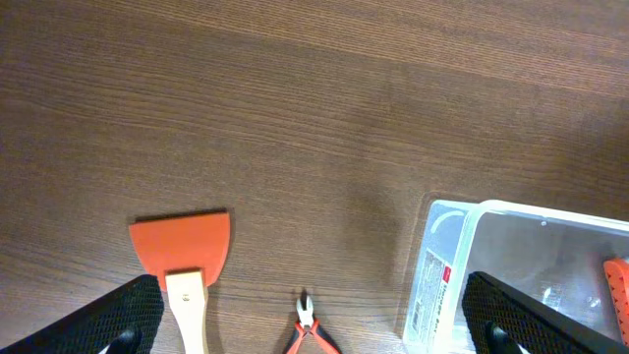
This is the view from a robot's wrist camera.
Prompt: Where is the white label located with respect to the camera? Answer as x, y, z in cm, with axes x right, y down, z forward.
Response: (10.7, 8.2, 28.3)

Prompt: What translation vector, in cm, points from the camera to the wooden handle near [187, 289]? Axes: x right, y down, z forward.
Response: (-12.5, 10.9, 30.9)

